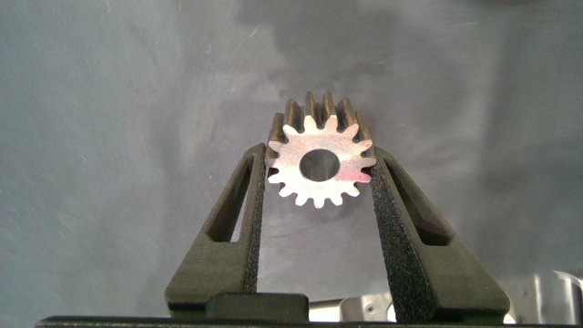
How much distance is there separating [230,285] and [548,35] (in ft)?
0.653

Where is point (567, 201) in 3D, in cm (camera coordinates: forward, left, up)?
(21.2, -20.0, -2.8)

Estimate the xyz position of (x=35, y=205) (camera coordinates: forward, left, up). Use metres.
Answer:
(0.210, 0.183, -0.030)

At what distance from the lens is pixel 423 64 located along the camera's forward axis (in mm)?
162

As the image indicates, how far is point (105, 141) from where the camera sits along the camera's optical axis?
7.23 inches

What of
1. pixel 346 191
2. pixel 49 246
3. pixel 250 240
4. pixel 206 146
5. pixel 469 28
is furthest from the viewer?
pixel 49 246

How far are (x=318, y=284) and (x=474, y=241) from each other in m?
0.131

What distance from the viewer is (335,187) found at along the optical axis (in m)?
0.116

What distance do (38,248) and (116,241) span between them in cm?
6.4

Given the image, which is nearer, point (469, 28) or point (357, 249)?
point (469, 28)

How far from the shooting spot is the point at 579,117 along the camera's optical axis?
0.588 ft

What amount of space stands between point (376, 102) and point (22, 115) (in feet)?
0.691

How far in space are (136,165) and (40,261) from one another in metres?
0.138

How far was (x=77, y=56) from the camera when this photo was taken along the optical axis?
0.518 feet

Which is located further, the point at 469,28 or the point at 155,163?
the point at 155,163

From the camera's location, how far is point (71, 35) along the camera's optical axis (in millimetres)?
152

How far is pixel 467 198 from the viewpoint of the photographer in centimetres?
21.0

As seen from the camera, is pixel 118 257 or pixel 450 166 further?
pixel 118 257

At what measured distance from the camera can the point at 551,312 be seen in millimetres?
277

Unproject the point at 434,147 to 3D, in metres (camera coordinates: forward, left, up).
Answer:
(0.189, -0.092, 0.011)

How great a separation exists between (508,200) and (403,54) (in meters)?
0.140

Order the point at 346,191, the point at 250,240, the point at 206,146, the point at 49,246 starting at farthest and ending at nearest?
the point at 49,246, the point at 206,146, the point at 346,191, the point at 250,240

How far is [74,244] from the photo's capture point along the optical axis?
23.0cm
